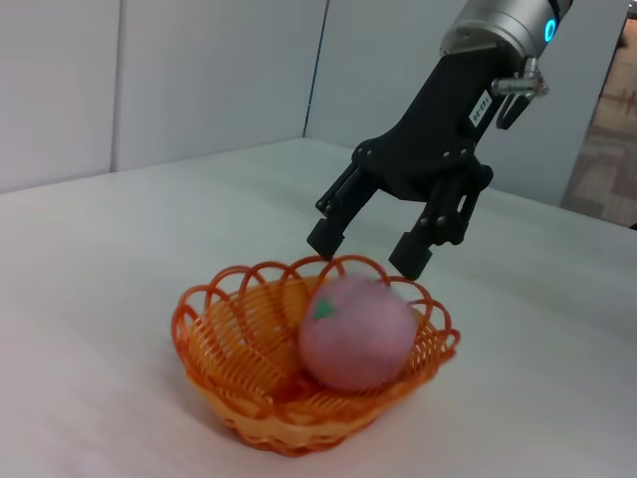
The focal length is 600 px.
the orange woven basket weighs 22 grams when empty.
distance from camera to the point at [393, 358]? Answer: 0.292m
How far off is the point at [144, 442] from the spot at [199, 70]? Answer: 0.453m
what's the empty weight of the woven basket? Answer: 22 grams
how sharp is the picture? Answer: a bit soft and blurry
Which one is more in the foreground, the point at [566, 364] or the point at [484, 435]? Answer: the point at [484, 435]
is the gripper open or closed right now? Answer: the gripper is open, with a gap between its two black fingers.
What distance is the spot at [199, 70] from the camera at? Answer: 0.626m
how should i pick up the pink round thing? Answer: grip it gently around its sides and lift it straight up so it clears the rim.
